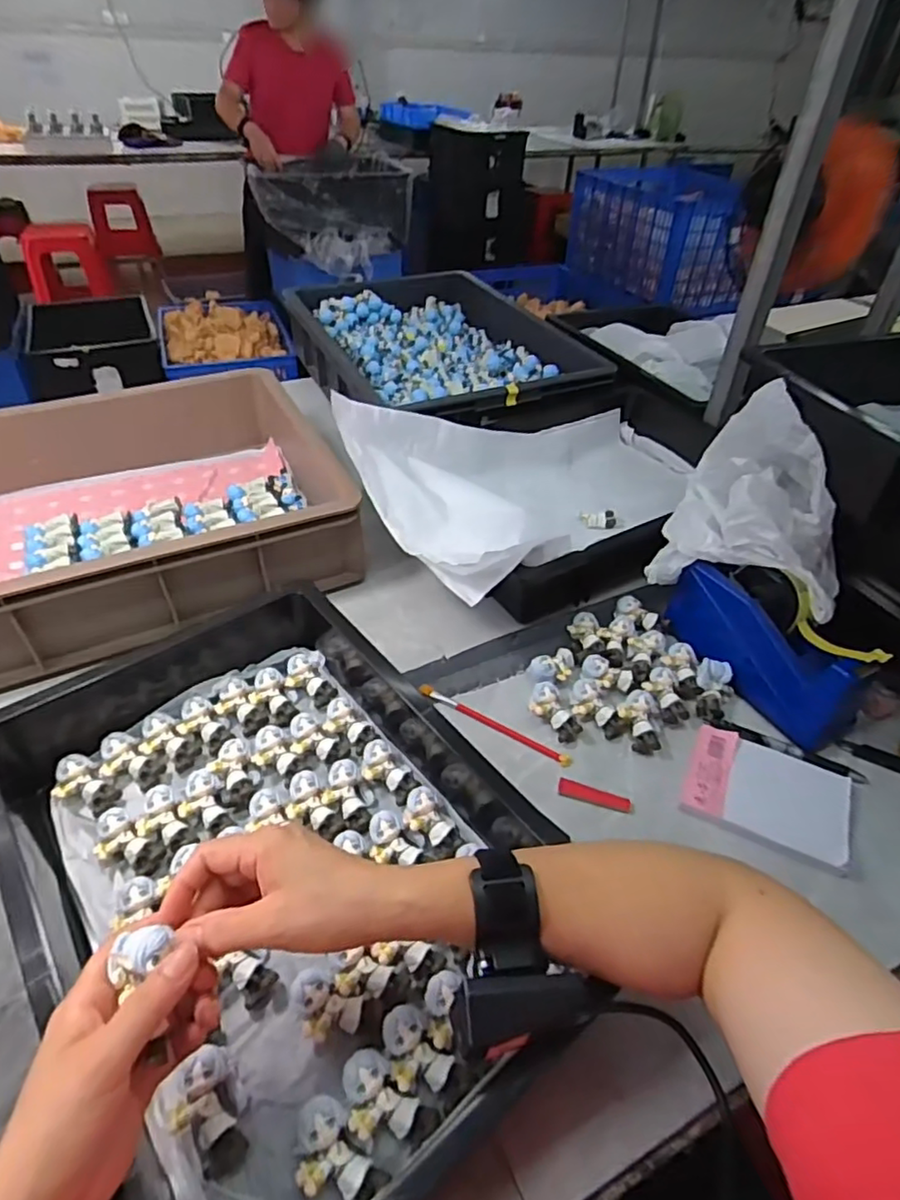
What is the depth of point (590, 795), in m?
0.564
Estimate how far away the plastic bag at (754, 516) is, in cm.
60.9
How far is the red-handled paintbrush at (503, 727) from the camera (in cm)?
62.2
